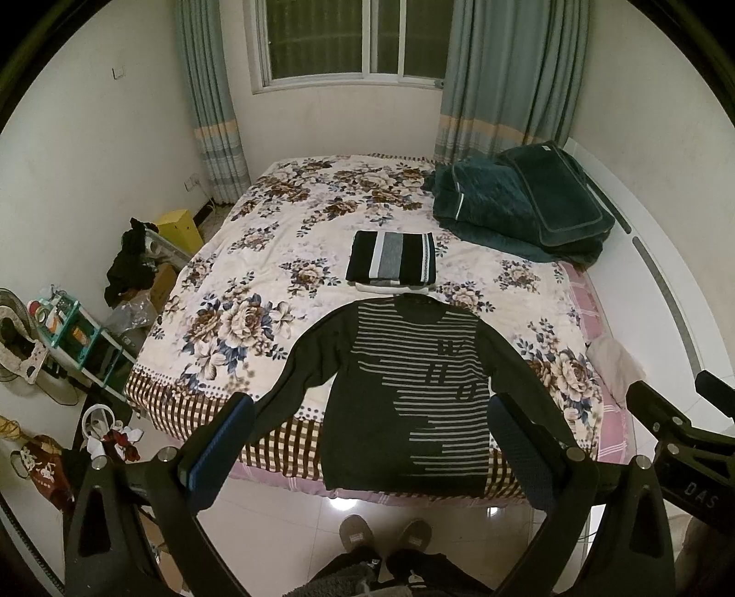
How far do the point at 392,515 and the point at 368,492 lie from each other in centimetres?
39.4

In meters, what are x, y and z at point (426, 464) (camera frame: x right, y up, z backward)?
(0.145, -0.379, -0.600)

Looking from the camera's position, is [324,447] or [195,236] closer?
[324,447]

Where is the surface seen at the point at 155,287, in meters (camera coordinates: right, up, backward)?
(-1.201, 0.123, -1.247)

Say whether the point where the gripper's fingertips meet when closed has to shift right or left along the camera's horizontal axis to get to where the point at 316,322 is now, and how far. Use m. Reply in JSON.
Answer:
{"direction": "left", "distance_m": 0.153}

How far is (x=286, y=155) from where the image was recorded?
180.4 centimetres

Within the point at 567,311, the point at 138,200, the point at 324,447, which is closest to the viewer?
the point at 324,447

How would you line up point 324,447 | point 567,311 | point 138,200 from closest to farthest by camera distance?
point 324,447 < point 567,311 < point 138,200

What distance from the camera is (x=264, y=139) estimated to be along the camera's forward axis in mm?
1703

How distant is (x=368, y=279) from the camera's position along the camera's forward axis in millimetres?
886

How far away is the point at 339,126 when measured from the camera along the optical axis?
1.596m

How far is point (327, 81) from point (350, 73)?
159mm

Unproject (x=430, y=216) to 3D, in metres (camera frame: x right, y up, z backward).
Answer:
(0.278, 0.413, -1.182)

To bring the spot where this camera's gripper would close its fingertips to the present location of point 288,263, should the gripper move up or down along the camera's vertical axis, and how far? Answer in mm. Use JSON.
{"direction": "up", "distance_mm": 203}

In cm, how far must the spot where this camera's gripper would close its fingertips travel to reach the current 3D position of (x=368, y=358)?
65.3

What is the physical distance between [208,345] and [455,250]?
970mm

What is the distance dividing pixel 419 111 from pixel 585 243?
1260 mm

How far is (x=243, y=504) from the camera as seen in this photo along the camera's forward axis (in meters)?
0.832

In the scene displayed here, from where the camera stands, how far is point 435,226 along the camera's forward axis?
1.146m

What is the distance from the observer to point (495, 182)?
3.414 ft

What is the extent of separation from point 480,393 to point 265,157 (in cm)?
210.0

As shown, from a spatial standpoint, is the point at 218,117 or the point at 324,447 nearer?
the point at 324,447

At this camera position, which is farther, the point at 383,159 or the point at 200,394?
the point at 383,159

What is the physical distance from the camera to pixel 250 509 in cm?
82.3

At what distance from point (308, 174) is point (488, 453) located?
5.049 feet

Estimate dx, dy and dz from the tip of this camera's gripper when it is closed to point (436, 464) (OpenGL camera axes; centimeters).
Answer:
(16.8, -34.7, -46.8)

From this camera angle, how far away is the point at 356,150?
172.5cm
